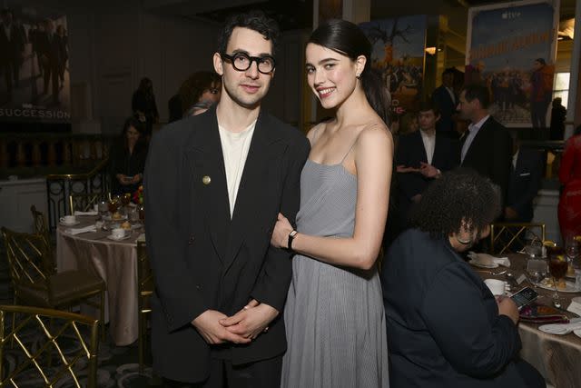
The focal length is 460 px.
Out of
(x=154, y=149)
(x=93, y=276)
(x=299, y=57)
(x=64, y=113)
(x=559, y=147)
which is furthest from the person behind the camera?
(x=299, y=57)

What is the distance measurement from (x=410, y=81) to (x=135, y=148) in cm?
384

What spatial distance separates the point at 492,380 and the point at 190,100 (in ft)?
7.62

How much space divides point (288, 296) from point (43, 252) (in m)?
2.06

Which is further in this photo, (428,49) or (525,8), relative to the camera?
(428,49)

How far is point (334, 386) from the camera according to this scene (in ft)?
4.91

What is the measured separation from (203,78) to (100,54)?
8166 millimetres

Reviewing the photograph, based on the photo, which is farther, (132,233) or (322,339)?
(132,233)

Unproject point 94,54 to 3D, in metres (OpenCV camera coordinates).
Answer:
(-4.23, -3.03, 9.97)

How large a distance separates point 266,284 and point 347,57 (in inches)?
29.8

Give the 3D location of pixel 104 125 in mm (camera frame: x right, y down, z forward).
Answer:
(-4083, -1498, 10133)

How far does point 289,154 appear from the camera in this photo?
1.46 meters

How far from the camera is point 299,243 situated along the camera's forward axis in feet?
4.68

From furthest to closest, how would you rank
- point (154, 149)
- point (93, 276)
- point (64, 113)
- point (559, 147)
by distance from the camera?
1. point (64, 113)
2. point (559, 147)
3. point (93, 276)
4. point (154, 149)

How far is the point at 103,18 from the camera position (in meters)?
9.78

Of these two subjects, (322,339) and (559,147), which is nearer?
(322,339)

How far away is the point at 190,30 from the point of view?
1075cm

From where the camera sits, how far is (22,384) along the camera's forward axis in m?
2.75

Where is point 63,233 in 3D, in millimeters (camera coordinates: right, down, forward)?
(-1679, 295, 3402)

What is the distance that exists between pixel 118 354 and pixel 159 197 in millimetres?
2289

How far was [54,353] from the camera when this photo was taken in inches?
124

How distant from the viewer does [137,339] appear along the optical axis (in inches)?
130

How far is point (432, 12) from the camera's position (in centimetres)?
942
